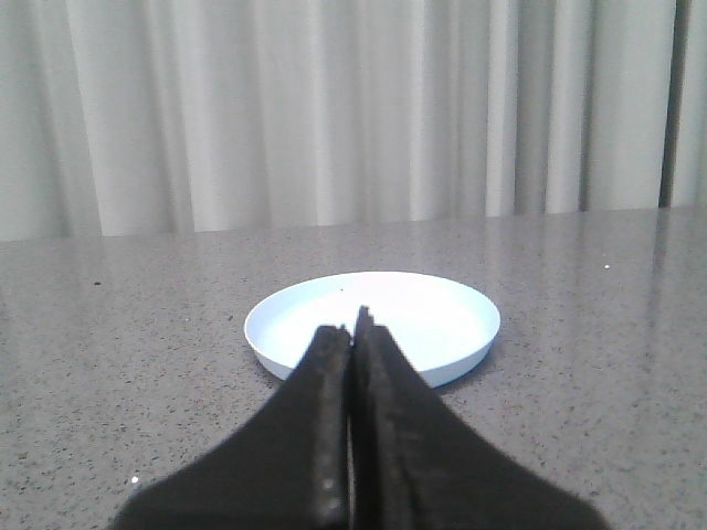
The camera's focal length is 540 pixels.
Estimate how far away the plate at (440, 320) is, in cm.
38.5
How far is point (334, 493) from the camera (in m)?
0.061
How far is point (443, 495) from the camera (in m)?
0.061
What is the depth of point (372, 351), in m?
0.104
